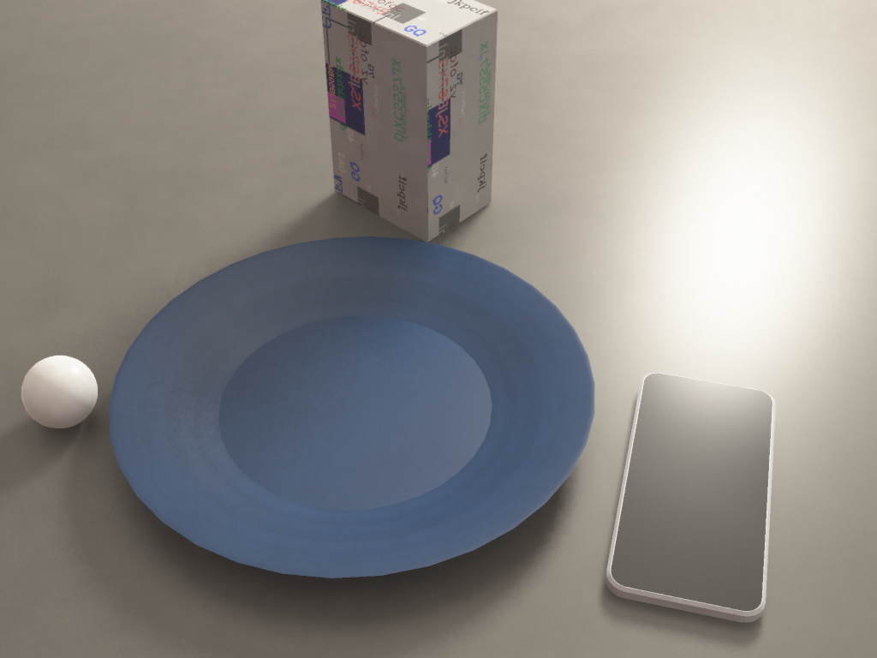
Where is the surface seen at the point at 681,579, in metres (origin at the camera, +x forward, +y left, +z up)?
(0.550, -0.116, -0.120)

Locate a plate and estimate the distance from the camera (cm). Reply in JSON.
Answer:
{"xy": [352, 407], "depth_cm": 64.3}

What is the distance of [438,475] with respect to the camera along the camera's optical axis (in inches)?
23.83

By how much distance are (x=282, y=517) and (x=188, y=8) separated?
0.603 m

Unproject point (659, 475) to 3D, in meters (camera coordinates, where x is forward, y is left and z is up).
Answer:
(0.599, -0.115, -0.077)

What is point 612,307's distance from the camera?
28.12 inches

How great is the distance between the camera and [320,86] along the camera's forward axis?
3.021ft

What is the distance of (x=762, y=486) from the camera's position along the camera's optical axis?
1.948 ft

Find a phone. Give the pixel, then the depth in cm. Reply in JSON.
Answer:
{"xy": [695, 499], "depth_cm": 58.7}

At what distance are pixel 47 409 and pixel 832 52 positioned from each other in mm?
698

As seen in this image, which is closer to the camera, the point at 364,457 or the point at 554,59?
the point at 364,457

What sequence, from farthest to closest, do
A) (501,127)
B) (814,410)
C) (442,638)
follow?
(501,127) > (814,410) > (442,638)

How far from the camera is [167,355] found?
657mm

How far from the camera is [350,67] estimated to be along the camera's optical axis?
28.61 inches

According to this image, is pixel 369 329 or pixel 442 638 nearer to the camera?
pixel 442 638

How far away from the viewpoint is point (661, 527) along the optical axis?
0.574 m

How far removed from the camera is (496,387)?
0.653m

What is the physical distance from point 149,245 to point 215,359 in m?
0.135

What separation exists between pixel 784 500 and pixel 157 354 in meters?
0.353
